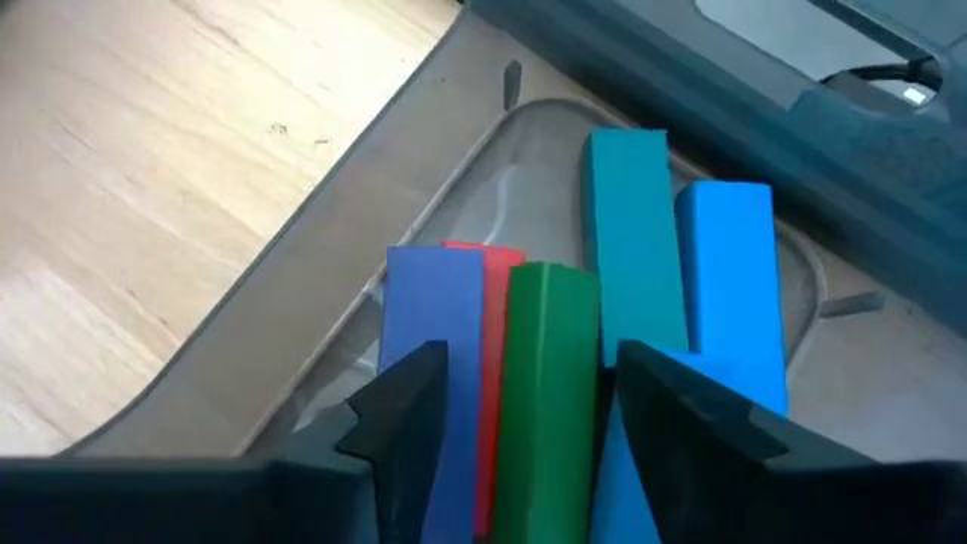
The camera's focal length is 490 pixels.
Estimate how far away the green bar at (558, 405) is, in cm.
11.9
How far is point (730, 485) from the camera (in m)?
0.064
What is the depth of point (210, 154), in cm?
16.3
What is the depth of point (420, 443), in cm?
8.0
